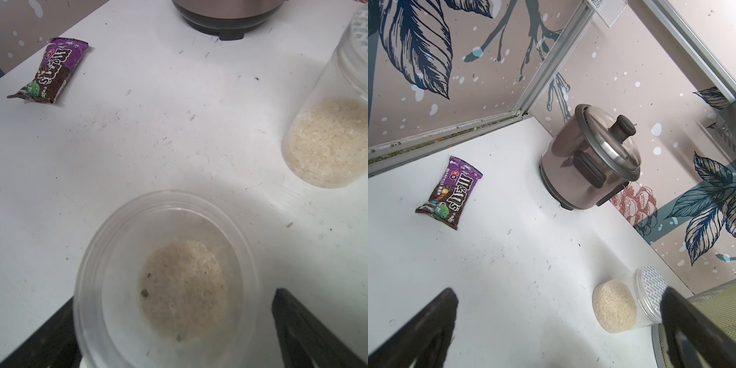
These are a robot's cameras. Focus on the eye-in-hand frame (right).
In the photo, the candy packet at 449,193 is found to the left of the gripper.
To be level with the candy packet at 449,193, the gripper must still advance 0.22 metres.
